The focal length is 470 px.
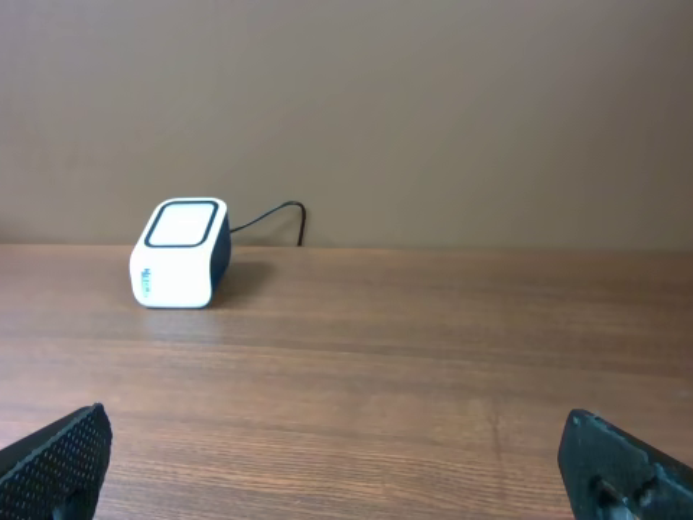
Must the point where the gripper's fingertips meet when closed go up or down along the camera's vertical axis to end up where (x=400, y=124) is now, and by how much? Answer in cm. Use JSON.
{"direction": "up", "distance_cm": 19.6}

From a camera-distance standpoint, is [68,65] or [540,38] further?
[68,65]

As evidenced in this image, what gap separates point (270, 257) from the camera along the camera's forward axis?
0.61 metres

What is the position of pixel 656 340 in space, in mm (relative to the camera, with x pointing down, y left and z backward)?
(72, -280, -427)

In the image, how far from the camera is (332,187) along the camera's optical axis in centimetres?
60.8

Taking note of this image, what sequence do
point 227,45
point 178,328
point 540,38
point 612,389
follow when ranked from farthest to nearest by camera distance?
point 227,45
point 540,38
point 178,328
point 612,389

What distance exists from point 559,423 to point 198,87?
0.53m

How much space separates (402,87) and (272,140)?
6.78 inches

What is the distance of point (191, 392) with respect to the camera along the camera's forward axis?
15.05 inches

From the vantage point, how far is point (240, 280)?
558mm

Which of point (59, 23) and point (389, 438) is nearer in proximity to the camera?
point (389, 438)

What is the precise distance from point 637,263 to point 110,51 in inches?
27.07

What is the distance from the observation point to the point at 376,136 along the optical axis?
57.2 cm

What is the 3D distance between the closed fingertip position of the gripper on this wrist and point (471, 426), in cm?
27.8

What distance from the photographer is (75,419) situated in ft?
0.27

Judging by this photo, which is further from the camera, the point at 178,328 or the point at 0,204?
the point at 0,204

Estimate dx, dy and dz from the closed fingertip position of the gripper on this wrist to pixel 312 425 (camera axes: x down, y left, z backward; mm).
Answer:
(88, 23, -253)

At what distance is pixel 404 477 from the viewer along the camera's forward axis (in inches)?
11.96

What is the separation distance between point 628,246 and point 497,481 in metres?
0.43

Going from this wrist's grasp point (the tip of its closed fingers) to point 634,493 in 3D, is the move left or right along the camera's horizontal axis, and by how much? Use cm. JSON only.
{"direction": "right", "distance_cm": 4.7}

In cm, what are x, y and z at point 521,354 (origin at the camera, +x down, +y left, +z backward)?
(8.3, -15.4, -41.6)

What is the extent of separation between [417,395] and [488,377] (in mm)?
63

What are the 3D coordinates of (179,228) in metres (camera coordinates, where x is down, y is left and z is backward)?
(-0.035, 0.187, -0.520)

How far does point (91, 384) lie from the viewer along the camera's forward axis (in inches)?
15.49

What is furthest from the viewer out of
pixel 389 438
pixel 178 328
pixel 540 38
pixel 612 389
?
pixel 540 38

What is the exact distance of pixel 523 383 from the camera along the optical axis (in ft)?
1.25

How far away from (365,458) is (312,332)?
0.16 m
